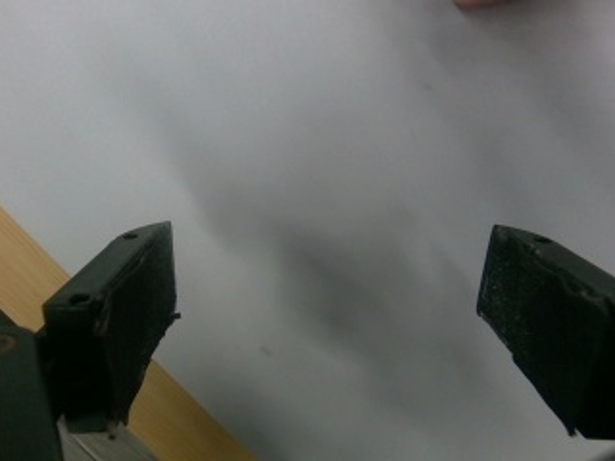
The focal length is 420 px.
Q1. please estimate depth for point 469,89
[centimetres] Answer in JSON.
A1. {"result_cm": 12}

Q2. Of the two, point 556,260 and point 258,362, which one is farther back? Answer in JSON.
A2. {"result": "point 258,362"}

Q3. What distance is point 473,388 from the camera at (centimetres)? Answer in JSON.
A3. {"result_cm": 15}

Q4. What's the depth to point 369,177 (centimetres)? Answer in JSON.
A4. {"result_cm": 13}

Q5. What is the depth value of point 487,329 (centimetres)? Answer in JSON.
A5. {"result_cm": 14}

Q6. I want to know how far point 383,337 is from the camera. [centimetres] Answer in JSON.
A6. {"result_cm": 14}

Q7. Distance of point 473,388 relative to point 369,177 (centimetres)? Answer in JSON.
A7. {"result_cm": 8}

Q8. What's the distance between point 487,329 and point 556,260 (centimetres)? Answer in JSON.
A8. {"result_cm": 7}

